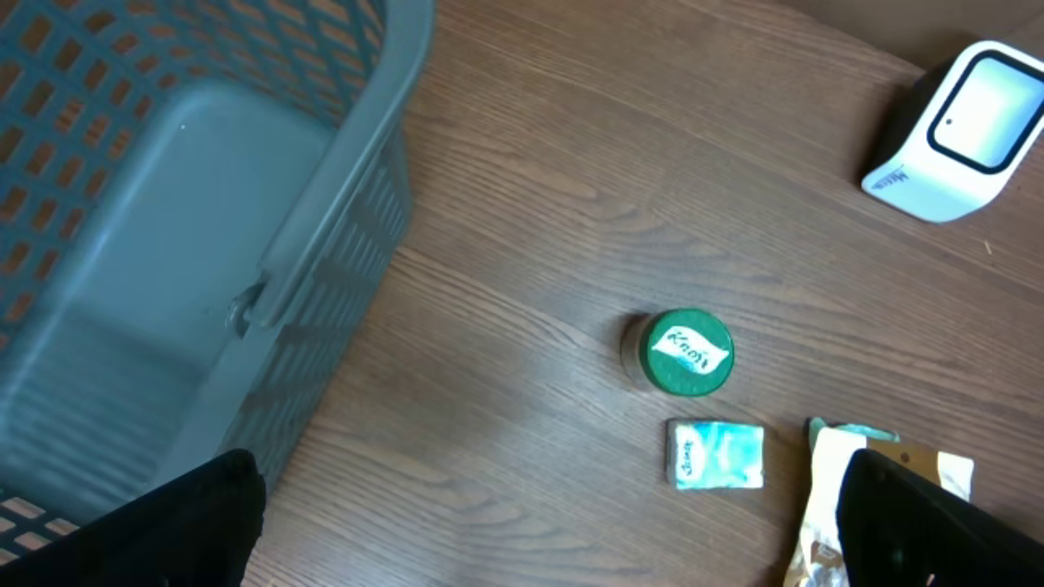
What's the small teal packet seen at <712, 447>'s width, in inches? About 2.1 in across.
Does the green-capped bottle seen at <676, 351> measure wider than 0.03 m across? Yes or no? yes
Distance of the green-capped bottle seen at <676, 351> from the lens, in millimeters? The green-capped bottle seen at <676, 351> sits about 387 mm away.
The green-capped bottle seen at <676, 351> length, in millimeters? close to 89 mm
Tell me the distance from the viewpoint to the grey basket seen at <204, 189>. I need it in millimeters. It's roughly 445 mm from the lens.
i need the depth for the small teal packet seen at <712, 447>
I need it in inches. 17.2 in or so.
